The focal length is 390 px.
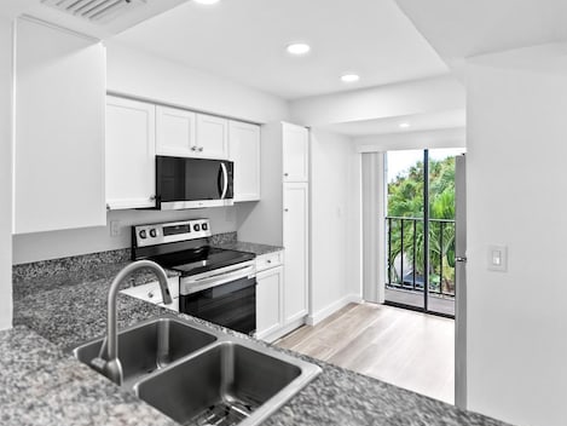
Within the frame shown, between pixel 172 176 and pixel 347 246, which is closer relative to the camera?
pixel 172 176

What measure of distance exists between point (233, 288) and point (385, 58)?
204cm

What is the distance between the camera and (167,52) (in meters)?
2.69

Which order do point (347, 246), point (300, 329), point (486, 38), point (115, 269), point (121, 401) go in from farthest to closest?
point (347, 246)
point (300, 329)
point (115, 269)
point (486, 38)
point (121, 401)

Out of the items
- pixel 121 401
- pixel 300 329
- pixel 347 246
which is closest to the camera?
pixel 121 401

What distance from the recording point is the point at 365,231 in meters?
4.89

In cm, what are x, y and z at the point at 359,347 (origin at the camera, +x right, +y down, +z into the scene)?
(69, 122, 358)

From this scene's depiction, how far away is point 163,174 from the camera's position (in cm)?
282

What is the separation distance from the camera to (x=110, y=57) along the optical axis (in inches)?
97.9

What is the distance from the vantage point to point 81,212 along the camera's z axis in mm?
1719

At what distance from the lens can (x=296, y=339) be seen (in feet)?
12.3

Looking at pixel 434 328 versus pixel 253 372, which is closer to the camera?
pixel 253 372

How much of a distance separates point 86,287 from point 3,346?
1.07 meters

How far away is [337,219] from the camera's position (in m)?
4.57

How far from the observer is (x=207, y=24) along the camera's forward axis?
2.22 meters

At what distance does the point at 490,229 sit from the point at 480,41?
0.87 m

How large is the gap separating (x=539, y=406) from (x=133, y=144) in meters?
2.73

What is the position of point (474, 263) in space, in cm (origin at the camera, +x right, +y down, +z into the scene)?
(95, 25, 196)

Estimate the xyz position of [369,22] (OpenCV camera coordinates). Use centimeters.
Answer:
(49, -108, 219)

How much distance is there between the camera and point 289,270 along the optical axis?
378 centimetres

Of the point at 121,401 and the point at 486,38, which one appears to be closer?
the point at 121,401

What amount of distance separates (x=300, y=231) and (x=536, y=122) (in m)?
2.43

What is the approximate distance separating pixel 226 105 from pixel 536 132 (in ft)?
7.66
